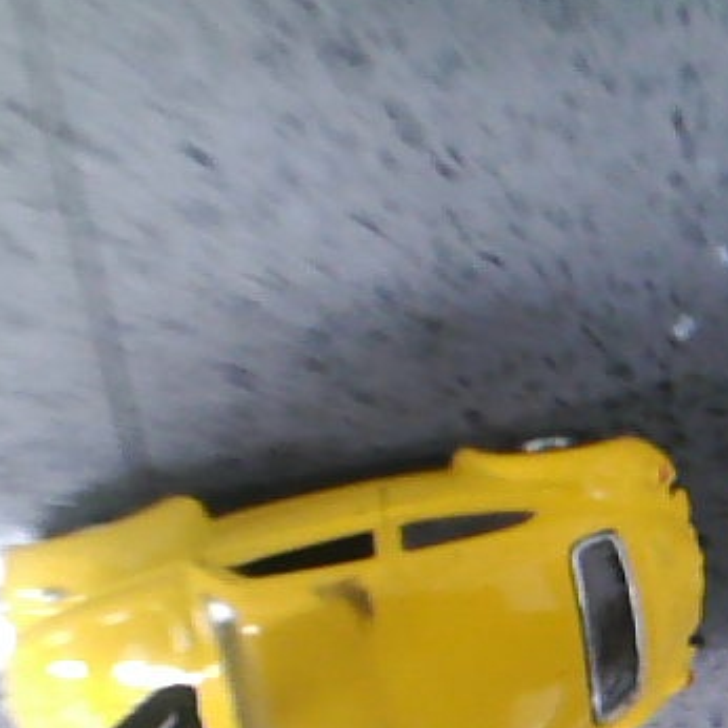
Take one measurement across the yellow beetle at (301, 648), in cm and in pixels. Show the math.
Real size: about 9.8 cm
Edges: (8, 698), (702, 582)
Apparent size = sqrt((702 - 8)^2 + (698 - 582)^2) = 704 px
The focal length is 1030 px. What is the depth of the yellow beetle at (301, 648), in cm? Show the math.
Distance from the camera = focal length * real size / apparent size = 1030 * 9.8 / 704 = 14.3 cm
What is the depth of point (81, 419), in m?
0.159
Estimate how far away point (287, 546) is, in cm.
14.0
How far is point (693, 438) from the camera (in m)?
0.171
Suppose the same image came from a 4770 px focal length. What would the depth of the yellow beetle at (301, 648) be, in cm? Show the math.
Distance from the camera = focal length * real size / apparent size = 4770 * 9.8 / 704 = 66.4 cm
